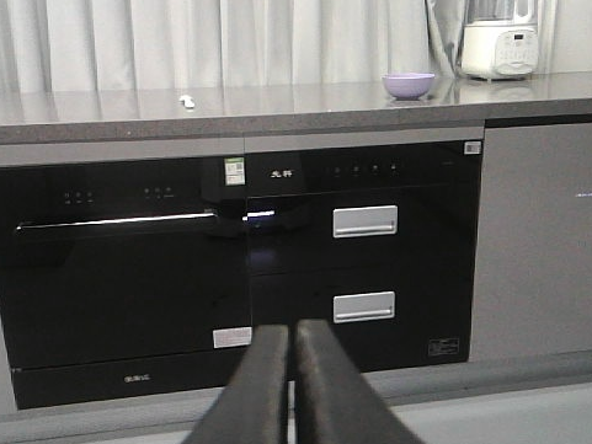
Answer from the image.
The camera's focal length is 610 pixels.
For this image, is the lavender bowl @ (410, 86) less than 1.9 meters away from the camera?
Yes.
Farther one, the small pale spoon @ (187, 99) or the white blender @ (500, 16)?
Farther: the white blender
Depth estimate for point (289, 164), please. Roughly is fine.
I'd say 1.4 meters.
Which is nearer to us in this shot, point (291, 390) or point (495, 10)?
Point (291, 390), I think.
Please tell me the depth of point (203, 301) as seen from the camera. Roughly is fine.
Estimated at 1.5 meters.
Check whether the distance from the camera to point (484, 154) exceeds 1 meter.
Yes.
